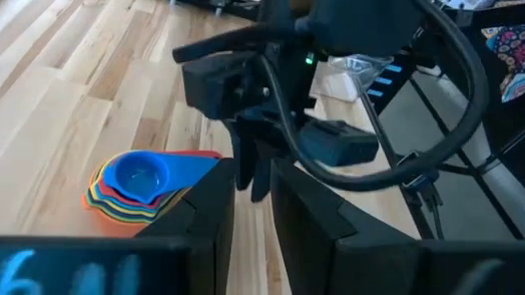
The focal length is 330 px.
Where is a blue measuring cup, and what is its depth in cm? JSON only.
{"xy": [147, 174], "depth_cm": 32.8}
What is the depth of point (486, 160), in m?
2.235
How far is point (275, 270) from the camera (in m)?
0.354
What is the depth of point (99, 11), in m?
0.632
